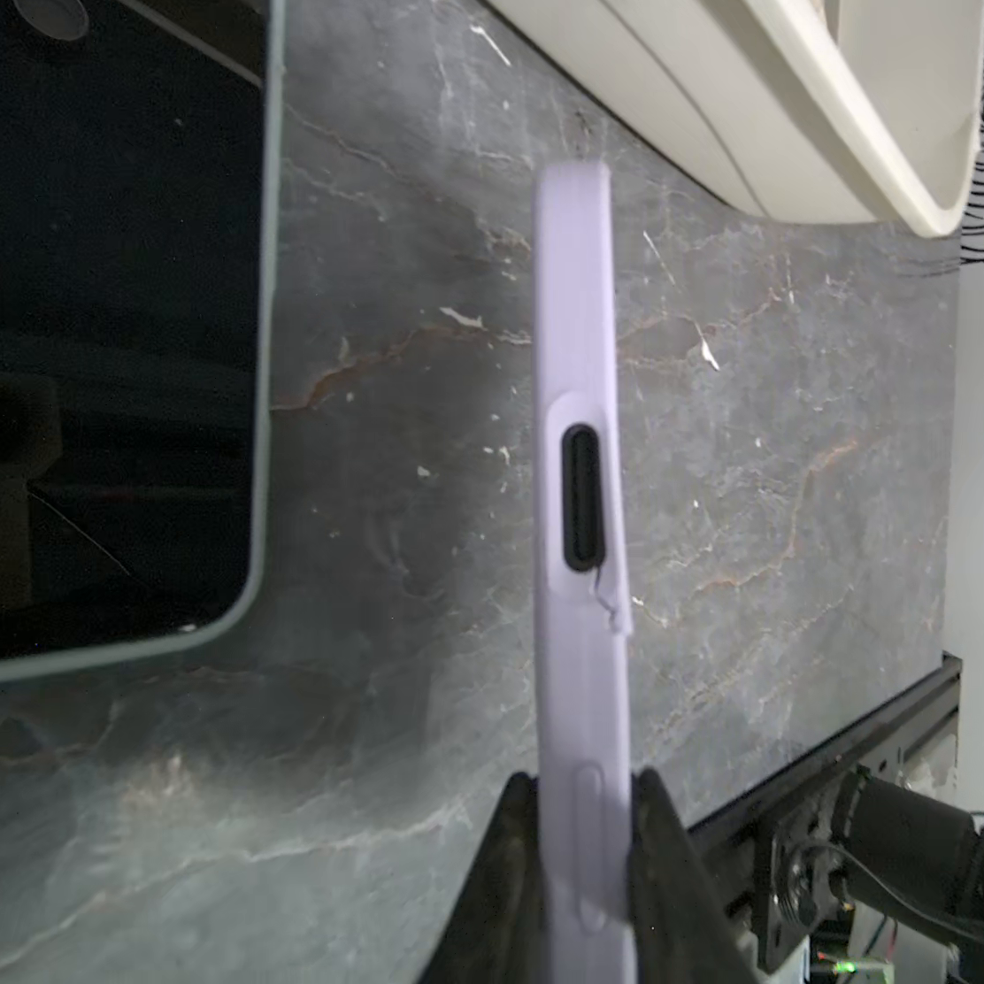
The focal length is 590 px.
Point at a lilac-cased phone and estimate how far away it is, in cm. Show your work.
Location: (578, 308)
Opposite edges: (537, 573), (628, 572)
Apparent size = sqrt((628 - 537)**2 + (573 - 572)**2) = 91 px
Physical size ~ 1.2 cm
Distance from the camera = focal length * physical size / apparent size = 590 * 1.2 / 91 = 7.8 cm
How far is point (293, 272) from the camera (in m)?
0.132
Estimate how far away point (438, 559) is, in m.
0.160
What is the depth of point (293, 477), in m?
0.132
